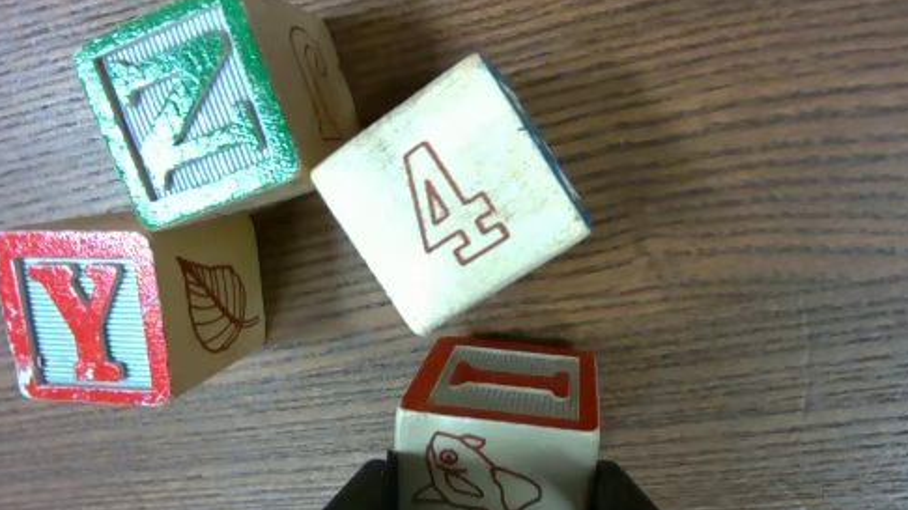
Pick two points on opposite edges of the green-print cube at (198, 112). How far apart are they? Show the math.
Actual span ≈ 3.9 cm
Endpoints: (111, 149), (335, 56)
Span in pixels = sqrt((335 - 111)^2 + (149 - 56)^2) = 243 px
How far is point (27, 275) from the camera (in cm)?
10.0
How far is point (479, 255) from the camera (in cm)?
8.6
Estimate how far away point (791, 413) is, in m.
0.115
